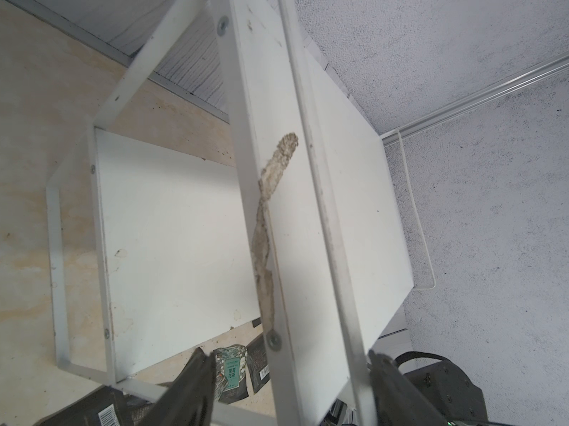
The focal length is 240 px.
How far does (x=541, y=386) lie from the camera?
0.574 meters

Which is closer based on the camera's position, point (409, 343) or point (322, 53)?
point (322, 53)

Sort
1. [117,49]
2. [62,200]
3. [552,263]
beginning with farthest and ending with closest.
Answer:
1. [552,263]
2. [117,49]
3. [62,200]

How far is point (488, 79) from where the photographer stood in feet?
2.162

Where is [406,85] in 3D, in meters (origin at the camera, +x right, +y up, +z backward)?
(0.313, 0.307, -0.636)

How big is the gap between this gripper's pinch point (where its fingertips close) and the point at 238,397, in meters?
0.437

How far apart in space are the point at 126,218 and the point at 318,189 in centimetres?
19.8

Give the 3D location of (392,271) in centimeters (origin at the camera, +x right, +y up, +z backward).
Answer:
(11.2, -5.7, -24.6)

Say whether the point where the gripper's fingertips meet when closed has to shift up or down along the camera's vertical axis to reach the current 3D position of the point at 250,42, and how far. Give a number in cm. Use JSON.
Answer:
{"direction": "up", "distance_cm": 12.9}

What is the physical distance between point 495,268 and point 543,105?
42.0 cm

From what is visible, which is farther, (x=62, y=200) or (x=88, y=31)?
(x=88, y=31)

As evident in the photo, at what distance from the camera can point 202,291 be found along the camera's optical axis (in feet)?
0.814

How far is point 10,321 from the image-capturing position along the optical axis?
24.2 cm

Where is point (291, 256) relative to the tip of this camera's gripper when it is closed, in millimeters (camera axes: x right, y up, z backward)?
(4, 37, -10)

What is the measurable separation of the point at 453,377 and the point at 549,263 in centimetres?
61.9

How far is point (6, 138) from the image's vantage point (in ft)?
0.908

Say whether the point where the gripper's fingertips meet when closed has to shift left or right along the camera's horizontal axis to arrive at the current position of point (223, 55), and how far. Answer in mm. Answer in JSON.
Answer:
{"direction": "left", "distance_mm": 27}

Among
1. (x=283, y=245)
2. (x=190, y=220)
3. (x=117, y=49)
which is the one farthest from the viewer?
(x=117, y=49)

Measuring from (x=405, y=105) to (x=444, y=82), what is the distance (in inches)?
3.79

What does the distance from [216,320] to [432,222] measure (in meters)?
0.734

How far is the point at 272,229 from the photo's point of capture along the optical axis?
0.096 metres

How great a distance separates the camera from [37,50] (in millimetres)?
321

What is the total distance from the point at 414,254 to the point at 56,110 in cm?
88.1

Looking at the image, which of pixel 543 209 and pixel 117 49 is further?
pixel 543 209

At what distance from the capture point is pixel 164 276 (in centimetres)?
22.2

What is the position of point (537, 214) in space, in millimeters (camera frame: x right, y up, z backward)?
(656, -4, -626)

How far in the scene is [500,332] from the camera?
630 millimetres
